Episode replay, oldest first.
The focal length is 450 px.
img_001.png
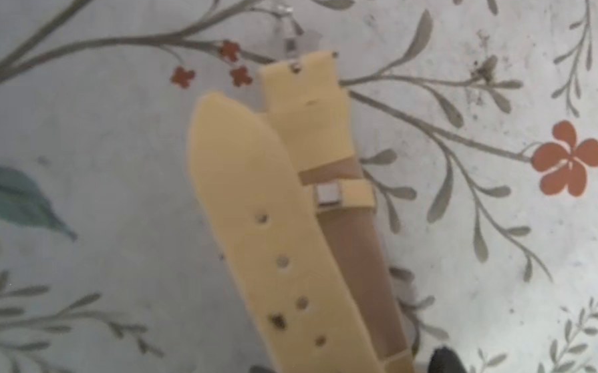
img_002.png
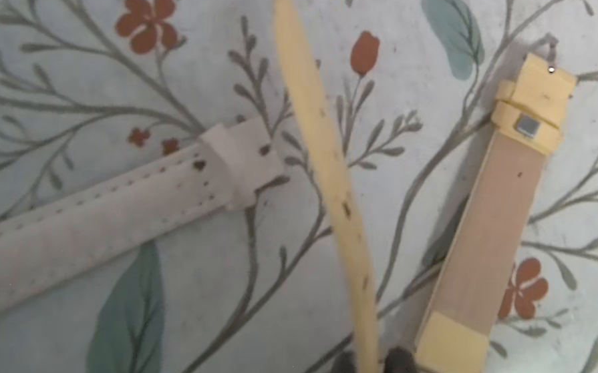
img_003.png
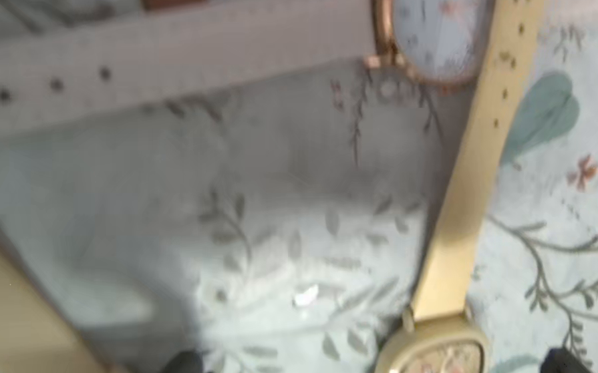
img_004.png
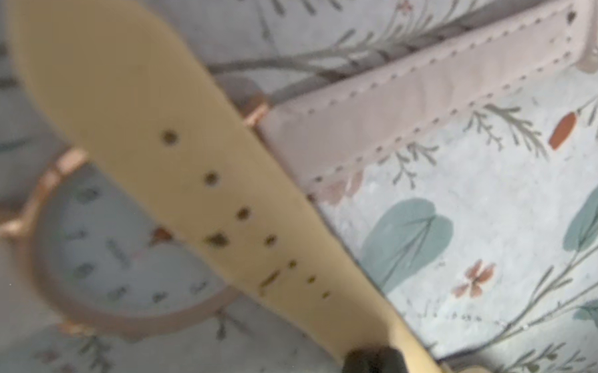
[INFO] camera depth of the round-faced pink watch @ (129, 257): 3 inches
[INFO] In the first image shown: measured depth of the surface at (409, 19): 4 inches
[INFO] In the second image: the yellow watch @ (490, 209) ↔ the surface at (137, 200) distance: 3 inches
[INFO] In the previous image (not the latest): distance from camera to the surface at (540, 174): 5 inches
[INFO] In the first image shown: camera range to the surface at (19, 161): 4 inches
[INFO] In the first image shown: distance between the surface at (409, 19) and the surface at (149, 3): 2 inches
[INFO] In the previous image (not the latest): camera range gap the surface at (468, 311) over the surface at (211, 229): 1 inch
